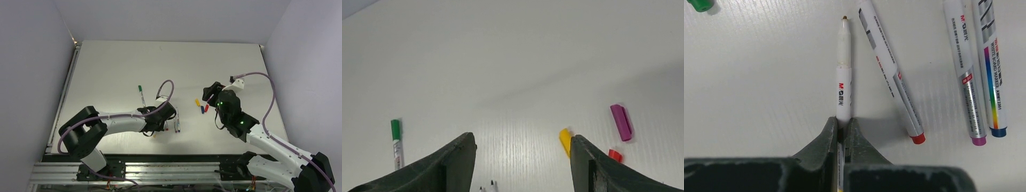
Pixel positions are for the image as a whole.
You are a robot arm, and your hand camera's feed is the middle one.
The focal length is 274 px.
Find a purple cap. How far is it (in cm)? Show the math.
Pixel: (622, 121)
Opposite edges: (616, 104), (628, 140)
Size in pixels = √((628 - 616)² + (140 - 104)²) = 38 px
Physical size ≈ 4.2 cm
Depth = focal length · physical size / size in pixels = 274 · 4.2 / 38 = 30.3 cm
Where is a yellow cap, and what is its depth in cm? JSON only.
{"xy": [564, 140], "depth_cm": 32.1}
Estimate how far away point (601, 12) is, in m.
0.36
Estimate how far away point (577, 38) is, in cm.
36.7
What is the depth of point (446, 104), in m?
0.43
